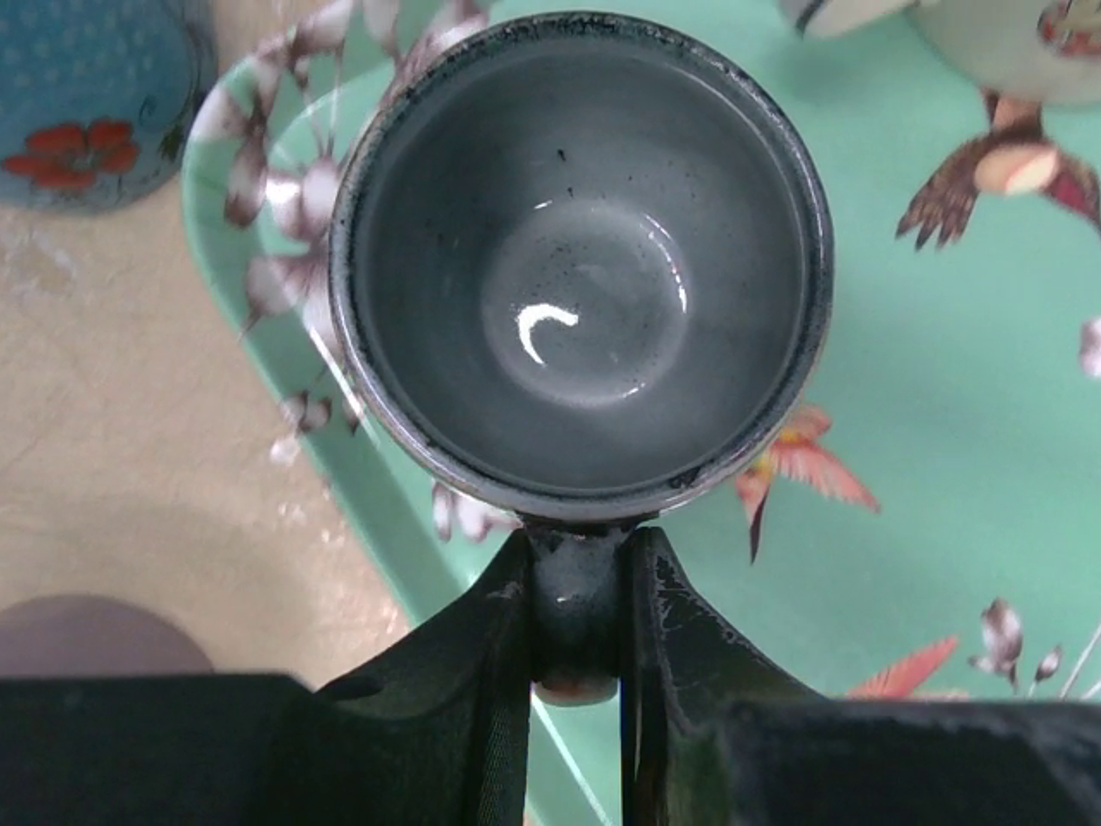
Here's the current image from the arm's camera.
If the glossy blue-grey ceramic mug at <580, 231> and the cream mug at <1046, 50> got mixed up and traded places, where would the glossy blue-grey ceramic mug at <580, 231> sit relative to the cream mug at <1046, 50> afterward, right or left?
Answer:
Right
To drag the glossy blue-grey ceramic mug at <580, 231> away from the cream mug at <1046, 50>, should I pull it leftward in the picture?
Answer:
Yes
If a pan meant to centre the tray at <1072, 537> went the right way but far too far, which edge of the view would the tray at <1072, 537> drift toward, left or right?
Answer:
Left
